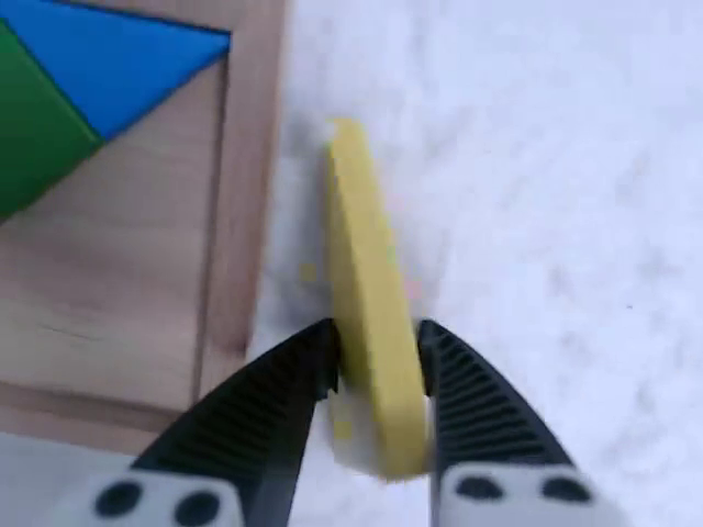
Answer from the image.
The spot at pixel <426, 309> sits 12.7 centimetres from the camera.
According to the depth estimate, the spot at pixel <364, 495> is 15.8 centimetres from the camera.
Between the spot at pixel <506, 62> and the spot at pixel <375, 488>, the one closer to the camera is the spot at pixel <506, 62>.
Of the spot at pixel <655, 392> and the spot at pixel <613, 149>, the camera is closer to the spot at pixel <613, 149>.
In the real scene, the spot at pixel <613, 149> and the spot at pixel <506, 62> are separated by 3.0 centimetres, point to point.
